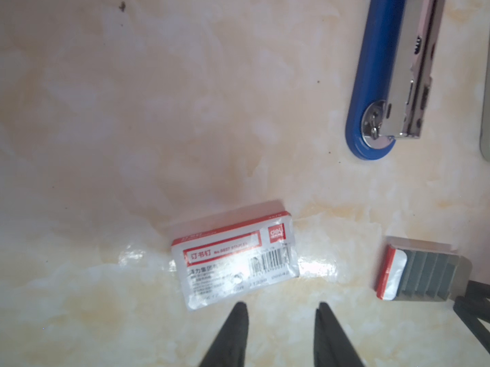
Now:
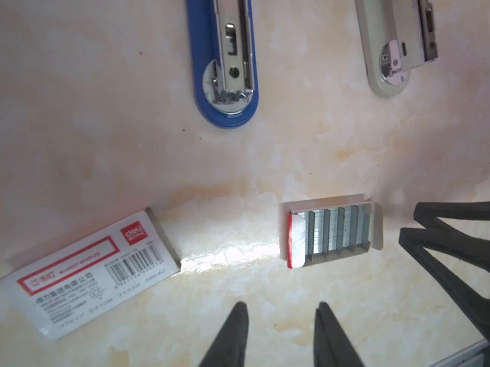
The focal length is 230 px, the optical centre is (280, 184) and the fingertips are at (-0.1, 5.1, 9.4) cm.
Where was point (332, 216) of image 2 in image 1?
[424, 259]
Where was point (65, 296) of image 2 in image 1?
[211, 274]
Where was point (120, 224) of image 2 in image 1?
[269, 222]
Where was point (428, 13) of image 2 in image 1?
out of view
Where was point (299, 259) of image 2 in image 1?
[390, 292]
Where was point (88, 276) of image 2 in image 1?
[233, 261]
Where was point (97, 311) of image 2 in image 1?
[229, 294]
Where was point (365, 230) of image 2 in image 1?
[445, 280]
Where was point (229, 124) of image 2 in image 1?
[367, 156]
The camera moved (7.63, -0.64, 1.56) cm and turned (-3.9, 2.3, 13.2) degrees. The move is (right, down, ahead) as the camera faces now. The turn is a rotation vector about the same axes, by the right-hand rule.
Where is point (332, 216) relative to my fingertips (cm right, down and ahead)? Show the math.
Match in image 1: (424, 259)
Lens distortion: small
Corrected for the turn = (424, 259) rotated by (3.9, -2.3, -13.2) degrees = (420, 208)
Parallax in x = 420 - 332 = 88 px
Pixels from centre = 420 - 280 = 140 px
Depth = (focal length * move right - pixels from centre * move ahead) / parallax = (230 * 7.63 - 140 * 1.56) / 88 = (1754.9 - 218.4) / 88 = 1536.5 / 88 = 17.5 cm
Right of the camera = (x - centre x) * depth / focal length = (332 - 280) * 17.5 / 230 = 4.0 cm
Down from the camera = (y - centre y) * depth / focal length = (216 - 184) * 17.5 / 230 = 2.4 cm
From the fingertips = (right, down, depth) - fingertips = (4.0, 2.4, 17.5) - (-0.1, 5.1, 9.4) = (4.1, -2.7, 8.1) cm
Is that point where the fingertips would close? no
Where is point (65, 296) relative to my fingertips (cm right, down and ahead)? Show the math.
Match in image 1: (211, 274)
Lens distortion: small
Corrected for the turn = (211, 274) rotated by (3.9, -2.3, -13.2) degrees = (223, 271)
Parallax in x = 223 - 65 = 158 px
Pixels from centre = 223 - 280 = -57 px
Depth = (focal length * move right - pixels from centre * move ahead) / parallax = (230 * 7.63 - (-57) * 1.56) / 158 = (1754.9 - (-88.92)) / 158 = 1843.82 / 158 = 11.7 cm
Right of the camera ≈ -11.0 cm
Down from the camera ≈ 5.3 cm
From the fingertips = (right, down, depth) - fingertips = (-11.0, 5.3, 11.7) - (-0.1, 5.1, 9.4) = (-10.9, 0.2, 2.3) cm
Is that point where the fingertips would close? no
